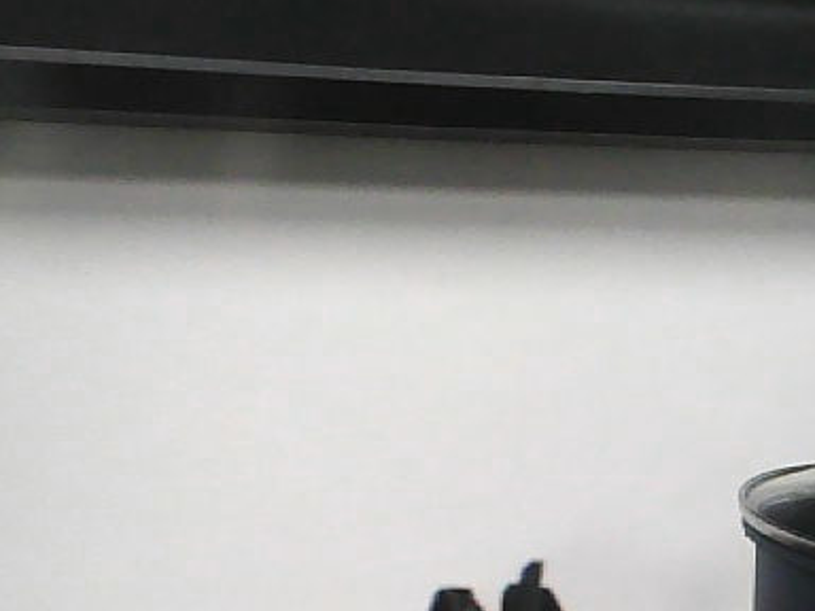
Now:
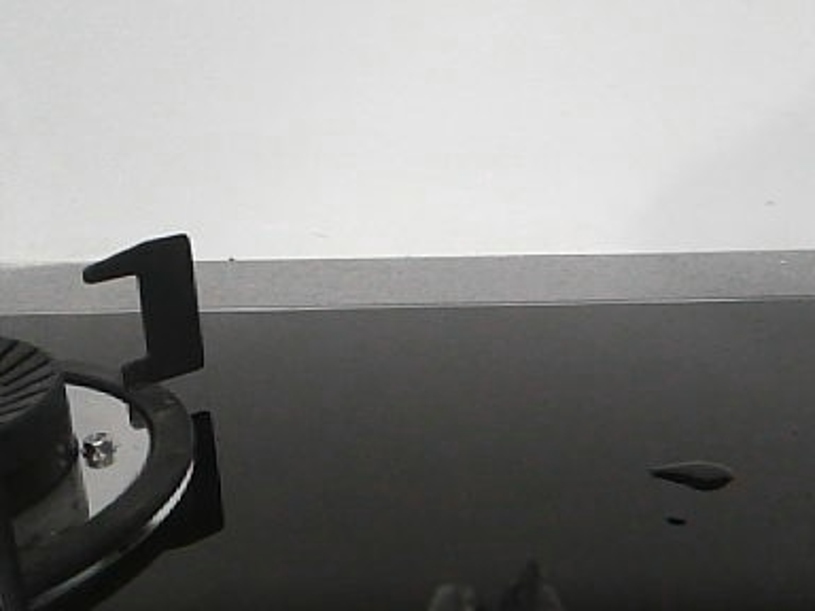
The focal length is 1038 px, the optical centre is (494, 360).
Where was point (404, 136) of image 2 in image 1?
[210, 582]
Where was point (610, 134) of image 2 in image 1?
[405, 572]
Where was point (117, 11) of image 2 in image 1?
out of view
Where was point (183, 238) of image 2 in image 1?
out of view
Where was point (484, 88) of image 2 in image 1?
[289, 536]
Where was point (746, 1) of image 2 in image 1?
[518, 458]
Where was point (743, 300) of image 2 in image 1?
out of view
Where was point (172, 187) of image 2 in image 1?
out of view
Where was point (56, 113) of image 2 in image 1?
out of view
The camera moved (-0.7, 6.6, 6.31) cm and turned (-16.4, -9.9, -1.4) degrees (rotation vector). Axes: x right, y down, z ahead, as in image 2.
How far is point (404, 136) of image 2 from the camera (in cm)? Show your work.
Match in image 1: (210, 582)
Lens distortion: small
Without the rotation = (210, 582) rotated by (16.4, 9.9, 1.4) degrees = (399, 274)
Disparity in y = 274 - 136 = 138 px
Pixels from centre = 274 - 360 = -86 px
Depth = (focal length * move down - pixels from centre * move ahead) / disparity = (1038 * 6.6 - (-86) * 6.31) / 138 = (6850.8 - (-542.66)) / 138 = 7393.46 / 138 = 53.6 cm
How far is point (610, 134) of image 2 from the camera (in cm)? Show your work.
Match in image 1: (405, 572)
Lens distortion: small
Without the rotation = (405, 572) rotated by (16.4, 9.9, 1.4) degrees = (585, 271)
Disparity in y = 271 - 134 = 137 px
Pixels from centre = 271 - 360 = -89 px
Depth = (focal length * move down - pixels from centre * move ahead) / disparity = (1038 * 6.6 - (-89) * 6.31) / 137 = (6850.8 - (-561.59)) / 137 = 7412.39 / 137 = 54.1 cm
